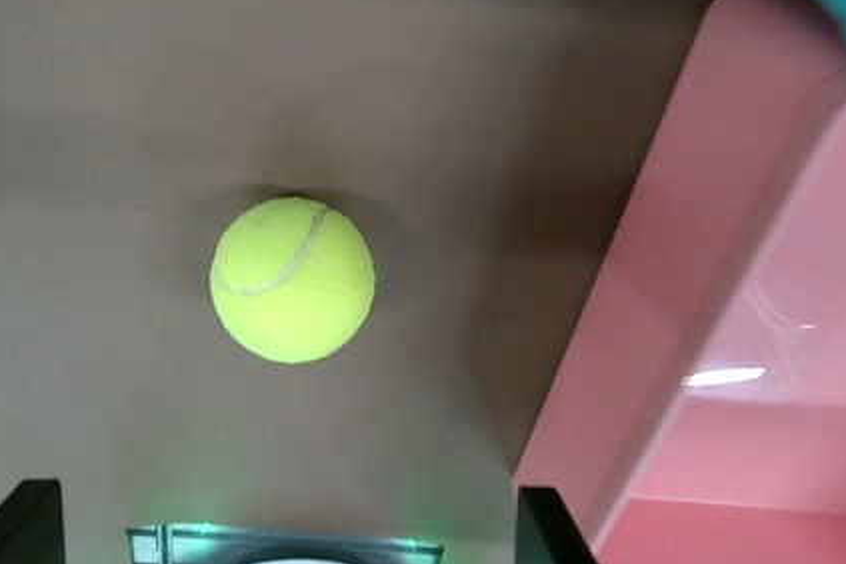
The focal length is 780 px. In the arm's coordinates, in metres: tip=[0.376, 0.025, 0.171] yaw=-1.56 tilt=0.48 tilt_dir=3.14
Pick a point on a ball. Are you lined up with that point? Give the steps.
Ball: pixel (291, 277)
Going straight down, the gripper lands at: (314, 121)
Error right in the image: about -0.008 m
Error up in the image: about -0.037 m
Image right, in the arm's axes = (cos(yaw), sin(yaw)) = (cos(-1.56), sin(-1.56)) = (0.011, -1.000)
Image up, in the arm's axes = (-sin(yaw), cos(yaw)) = (1.000, 0.011)
Move = error right * image right + error up * image up = -0.008 * (0.011, -1.000) + (-0.037) * (1.000, 0.011) = (-0.037, 0.008) m
Target = tip + move = (0.376, 0.025) + (-0.037, 0.008) = (0.339, 0.033) m
Distance to move = sqrt((-0.037)^2 + 0.008^2) = 0.038 m
Lined up (within 0.02 m)? 0.038 >= 0.02, so no
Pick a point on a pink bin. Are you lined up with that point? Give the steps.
Pink bin: pixel (793, 265)
Going straight down, the gripper lands at: (314, 121)
Error right in the image: about 0.215 m
Error up in the image: about -0.075 m
Image right, in the arm's axes = (cos(yaw), sin(yaw)) = (cos(-1.56), sin(-1.56)) = (0.011, -1.000)
Image up, in the arm's axes = (-sin(yaw), cos(yaw)) = (1.000, 0.011)
Move = error right * image right + error up * image up = 0.215 * (0.011, -1.000) + (-0.075) * (1.000, 0.011) = (-0.073, -0.216) m
Target = tip + move = (0.376, 0.025) + (-0.073, -0.216) = (0.303, -0.191) m
Distance to move = sqrt((-0.073)^2 + (-0.216)^2) = 0.228 m
Lined up (within 0.02 m)? 0.228 >= 0.02, so no
